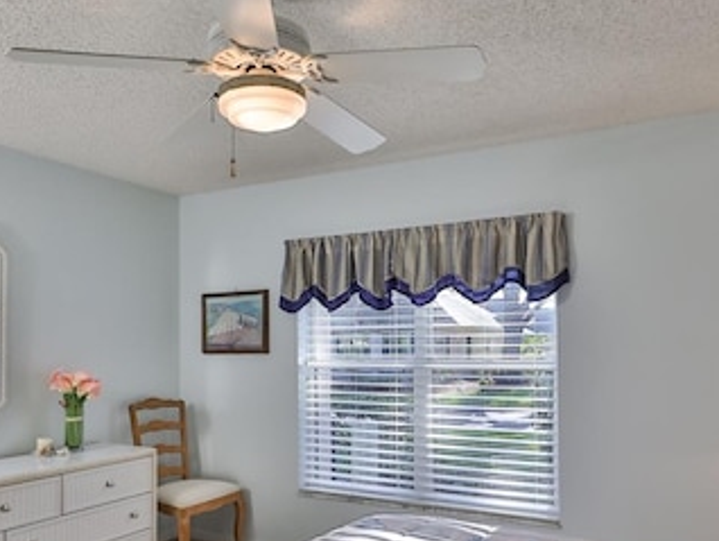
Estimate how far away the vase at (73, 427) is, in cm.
364.5
